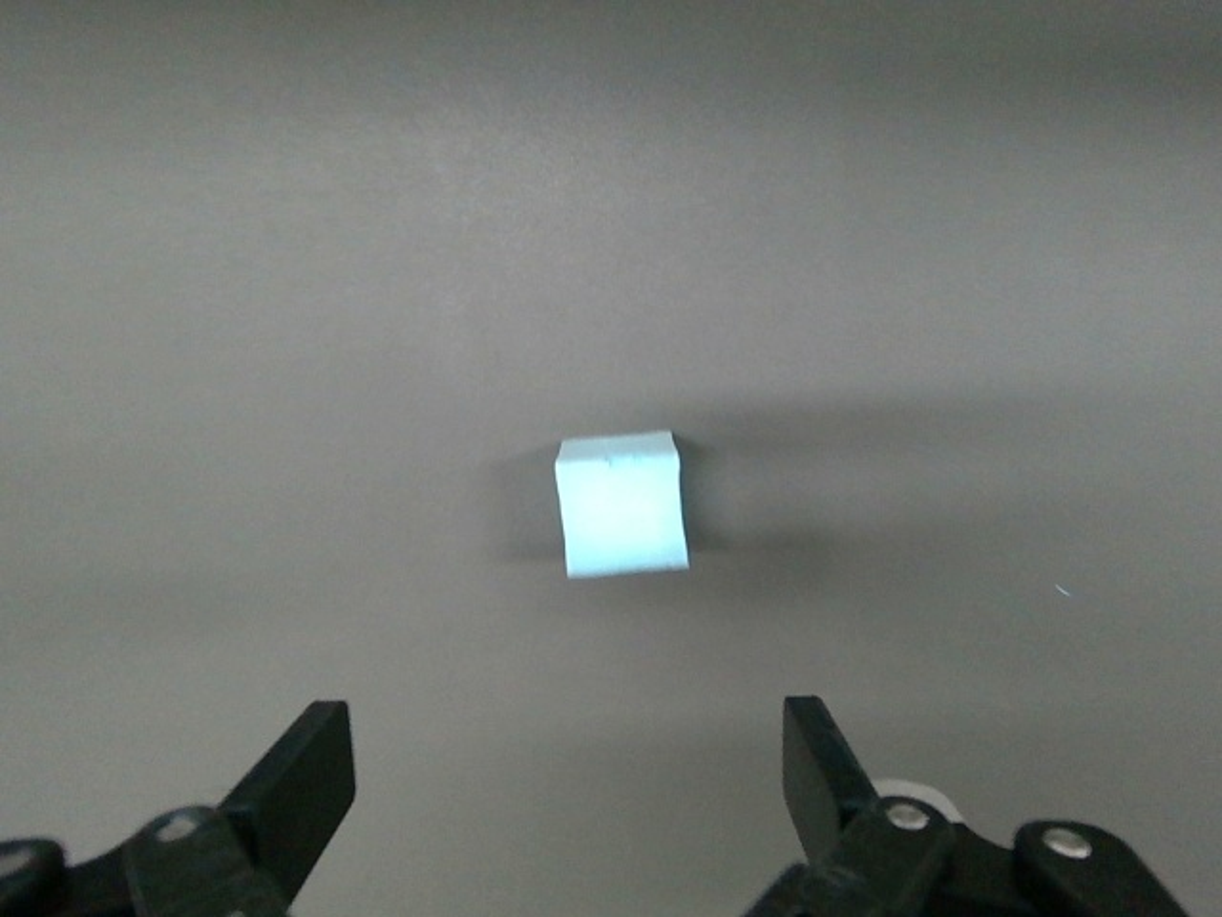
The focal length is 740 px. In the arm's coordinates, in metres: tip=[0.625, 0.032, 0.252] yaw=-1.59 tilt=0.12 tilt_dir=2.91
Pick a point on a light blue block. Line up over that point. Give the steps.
Light blue block: at (617, 482)
Where the gripper would land: (605, 511)
Offset right in the picture ≈ 0.006 m
Offset up in the picture ≈ 0.014 m
Picture right, in the arm's axes = (cos(yaw), sin(yaw)) = (cos(-1.59), sin(-1.59)) = (-0.019, -1.000)
Picture up, in the arm's axes = (-sin(yaw), cos(yaw)) = (1.000, -0.019)
Move = offset right × picture right + offset up × picture up = 0.006 × (-0.019, -1.000) + 0.014 × (1.000, -0.019) = (0.014, -0.006) m
Goal = tip + move = (0.625, 0.032) + (0.014, -0.006) = (0.639, 0.026) m
Length of the move = √(0.014² + (-0.006)²) = 0.015 m
Lined up before the move (within 0.02 m)? 0.015 < 0.02, so yes
